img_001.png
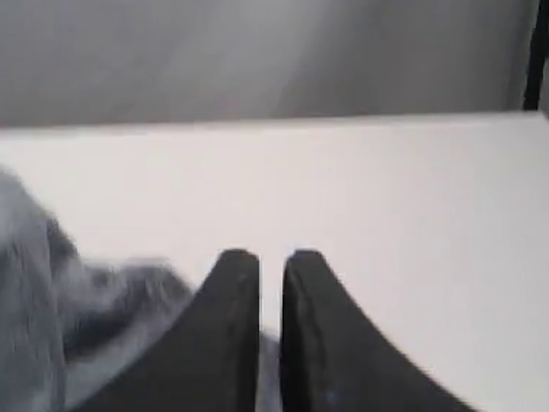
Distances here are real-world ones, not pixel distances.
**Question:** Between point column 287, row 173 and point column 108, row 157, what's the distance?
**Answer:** 0.165 m

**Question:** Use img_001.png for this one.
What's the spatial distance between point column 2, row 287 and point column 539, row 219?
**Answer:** Roughly 0.387 m in a straight line.

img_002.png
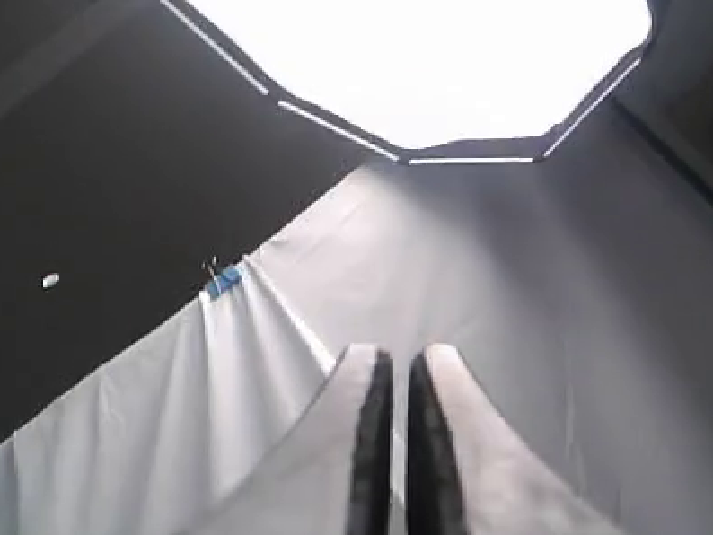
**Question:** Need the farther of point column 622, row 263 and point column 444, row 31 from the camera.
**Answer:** Point column 622, row 263 is the more distant one.

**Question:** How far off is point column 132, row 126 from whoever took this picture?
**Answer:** I'd say 2.678 m.

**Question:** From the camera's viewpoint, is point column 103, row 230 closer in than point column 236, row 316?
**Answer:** No.

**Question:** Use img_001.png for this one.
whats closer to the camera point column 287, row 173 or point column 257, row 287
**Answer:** Going with point column 257, row 287.

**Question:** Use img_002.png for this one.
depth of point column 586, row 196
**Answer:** The camera is 1.142 m from point column 586, row 196.

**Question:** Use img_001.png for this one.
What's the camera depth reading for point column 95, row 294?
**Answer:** Approximately 0.445 m.

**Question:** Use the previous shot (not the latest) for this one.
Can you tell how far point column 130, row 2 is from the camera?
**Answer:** Point column 130, row 2 sits about 1.063 m away.

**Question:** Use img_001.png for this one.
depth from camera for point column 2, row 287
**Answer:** That's 0.374 m.

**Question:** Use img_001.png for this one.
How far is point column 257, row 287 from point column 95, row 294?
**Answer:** roughly 0.356 m

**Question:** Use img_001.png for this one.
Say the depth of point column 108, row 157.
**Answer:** Roughly 0.648 m from the viewpoint.

